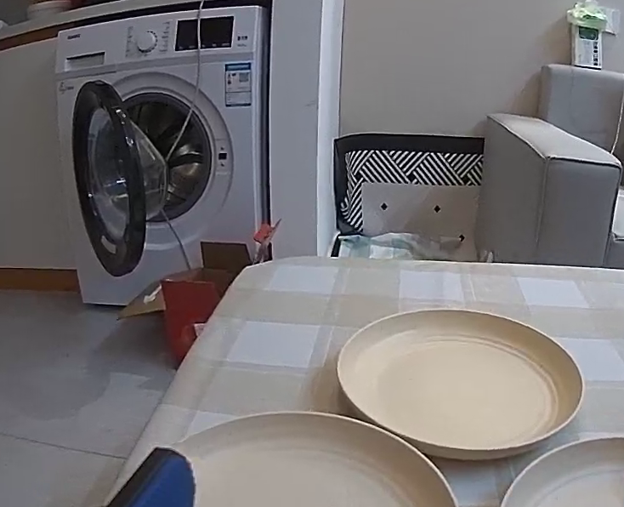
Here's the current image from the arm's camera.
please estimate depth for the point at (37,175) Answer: Roughly 61.1 in.
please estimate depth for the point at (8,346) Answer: Roughly 53.4 in.
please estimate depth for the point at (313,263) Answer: Roughly 26.6 in.
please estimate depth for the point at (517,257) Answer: Roughly 49.4 in.
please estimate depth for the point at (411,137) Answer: Roughly 70.5 in.
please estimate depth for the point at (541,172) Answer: Roughly 41.4 in.
